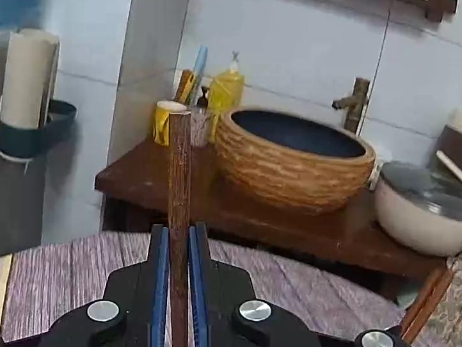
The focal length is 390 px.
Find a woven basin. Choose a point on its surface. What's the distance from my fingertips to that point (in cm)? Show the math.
Where the fingertips would meet: pixel (178, 237), depth: about 13.1 cm
Woven basin: pixel (290, 160), depth: about 72.8 cm
Ahead = object depth - fingertip depth = 72.8 - 13.1 = 59.7 cm
Right of the fingertips: about 21.2 cm
Down from the fingertips: about 1.3 cm
Distance = sqrt(ahead^2 + right^2 + down^2) = sqrt(59.7^2 + 21.2^2 + 1.3^2) = 63.4 cm
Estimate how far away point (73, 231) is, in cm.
96.1
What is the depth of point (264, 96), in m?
1.137
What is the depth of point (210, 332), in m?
0.075
